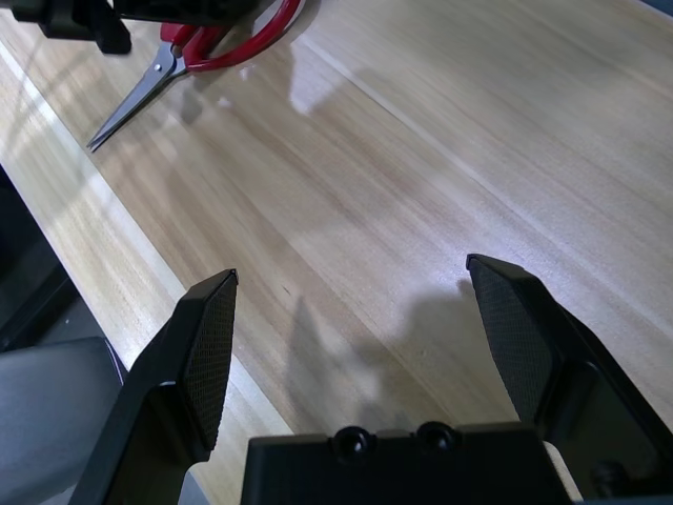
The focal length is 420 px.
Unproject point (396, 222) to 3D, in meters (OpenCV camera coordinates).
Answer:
(0.032, -0.015, 0.202)

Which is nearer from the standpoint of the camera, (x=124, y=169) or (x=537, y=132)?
(x=537, y=132)

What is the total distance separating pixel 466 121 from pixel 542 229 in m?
0.063

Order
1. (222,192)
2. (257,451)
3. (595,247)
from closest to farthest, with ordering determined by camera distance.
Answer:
(257,451) → (595,247) → (222,192)

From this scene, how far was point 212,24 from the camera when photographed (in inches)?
9.69

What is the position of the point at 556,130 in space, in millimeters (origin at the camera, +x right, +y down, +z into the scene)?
(103, -56, 187)

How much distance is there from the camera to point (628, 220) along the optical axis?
17.2 centimetres

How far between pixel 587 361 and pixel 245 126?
8.31 inches

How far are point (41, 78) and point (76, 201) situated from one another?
11.3cm

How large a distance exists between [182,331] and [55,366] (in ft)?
0.759

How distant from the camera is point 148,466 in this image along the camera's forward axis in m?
0.075

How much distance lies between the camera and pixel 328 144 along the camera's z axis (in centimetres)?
22.1

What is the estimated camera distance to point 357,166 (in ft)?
0.701

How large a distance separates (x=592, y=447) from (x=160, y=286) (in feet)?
0.722

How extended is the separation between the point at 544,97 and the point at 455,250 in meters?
0.083

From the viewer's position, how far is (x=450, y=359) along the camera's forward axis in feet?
0.600

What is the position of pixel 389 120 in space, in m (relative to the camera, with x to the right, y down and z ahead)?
(0.030, -0.068, 0.213)

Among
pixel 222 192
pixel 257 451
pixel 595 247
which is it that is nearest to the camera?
pixel 257 451

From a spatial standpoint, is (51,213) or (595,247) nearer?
(595,247)

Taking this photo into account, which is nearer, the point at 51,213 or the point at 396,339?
the point at 396,339

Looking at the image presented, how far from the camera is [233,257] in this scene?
0.741 feet

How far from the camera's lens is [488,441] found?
0.063m

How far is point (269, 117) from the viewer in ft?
0.772
